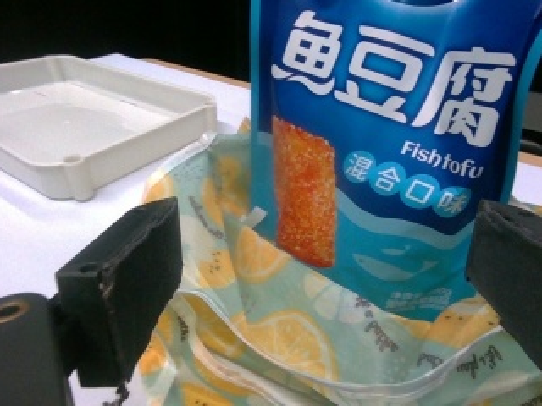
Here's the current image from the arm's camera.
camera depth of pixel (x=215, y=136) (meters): 0.236
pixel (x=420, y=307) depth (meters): 0.201
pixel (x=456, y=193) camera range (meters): 0.150
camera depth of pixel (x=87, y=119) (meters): 0.465
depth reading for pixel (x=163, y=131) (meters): 0.364
